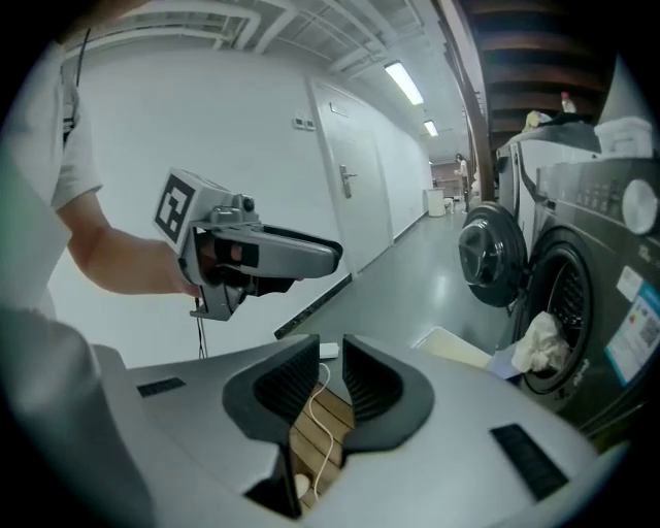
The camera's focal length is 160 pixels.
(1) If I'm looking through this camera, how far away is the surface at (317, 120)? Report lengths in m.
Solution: 1.100 m
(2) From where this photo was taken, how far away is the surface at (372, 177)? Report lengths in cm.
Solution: 180.6 cm
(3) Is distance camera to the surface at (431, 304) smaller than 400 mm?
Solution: No
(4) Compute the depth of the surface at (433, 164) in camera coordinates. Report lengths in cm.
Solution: 446.2 cm
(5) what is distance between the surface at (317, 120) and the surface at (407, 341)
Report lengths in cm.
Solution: 183.3 cm
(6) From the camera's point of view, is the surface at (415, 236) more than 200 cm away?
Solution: Yes
